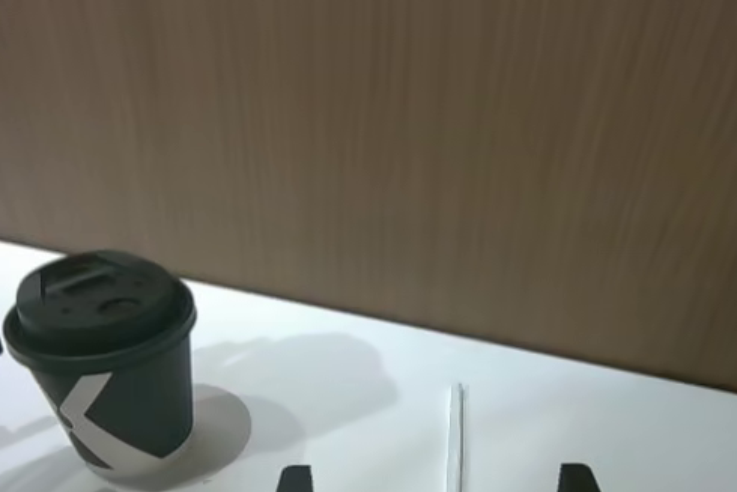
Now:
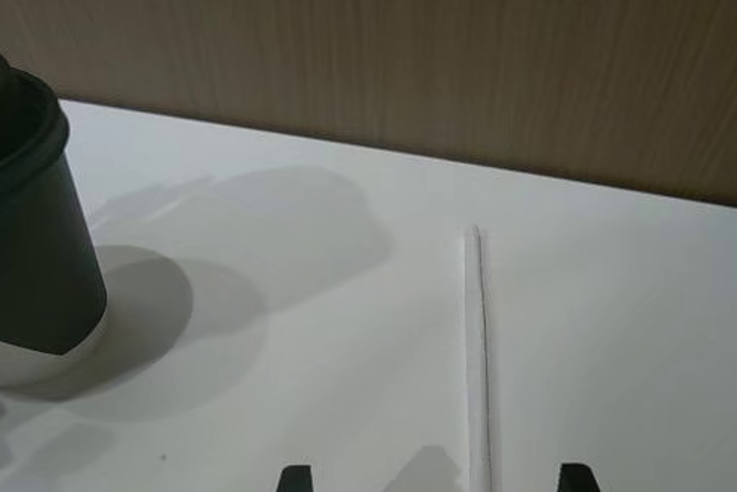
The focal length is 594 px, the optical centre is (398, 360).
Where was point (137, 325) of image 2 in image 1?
[211, 442]
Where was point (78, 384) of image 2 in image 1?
[169, 480]
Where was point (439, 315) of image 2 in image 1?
[429, 446]
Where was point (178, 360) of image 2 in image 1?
[239, 468]
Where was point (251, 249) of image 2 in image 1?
[295, 391]
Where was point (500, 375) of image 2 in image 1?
[470, 491]
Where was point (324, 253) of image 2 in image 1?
[347, 397]
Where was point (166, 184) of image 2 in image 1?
[234, 341]
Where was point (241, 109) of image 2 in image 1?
[292, 288]
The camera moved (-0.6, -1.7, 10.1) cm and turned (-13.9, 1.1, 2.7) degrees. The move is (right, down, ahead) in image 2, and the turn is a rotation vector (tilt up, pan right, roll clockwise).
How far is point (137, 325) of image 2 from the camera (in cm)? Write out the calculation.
Same point in image 1: (211, 442)
Lens distortion: small
Corrected for the turn = (211, 442) rotated by (13.9, -1.1, -2.7) degrees = (200, 306)
Shift in x = 200 - 137 = 63 px
Pixels from centre = 200 - 398 = -198 px
Depth = (focal length * move right - pixels from centre * move ahead) / shift = (594 * (-0.6) - (-198) * 10.1) / 63 = (-356.4 - (-1999.8)) / 63 = 1643.4 / 63 = 26.1 cm
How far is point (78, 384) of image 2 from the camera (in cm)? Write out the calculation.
Same point in image 1: (169, 480)
Lens distortion: small
Corrected for the turn = (169, 480) rotated by (13.9, -1.1, -2.7) degrees = (163, 345)
Shift in x = 163 - 78 = 85 px
Pixels from centre = 163 - 398 = -235 px
Depth = (focal length * move right - pixels from centre * move ahead) / shift = (594 * (-0.6) - (-235) * 10.1) / 85 = (-356.4 - (-2373.5)) / 85 = 2017.1 / 85 = 23.7 cm
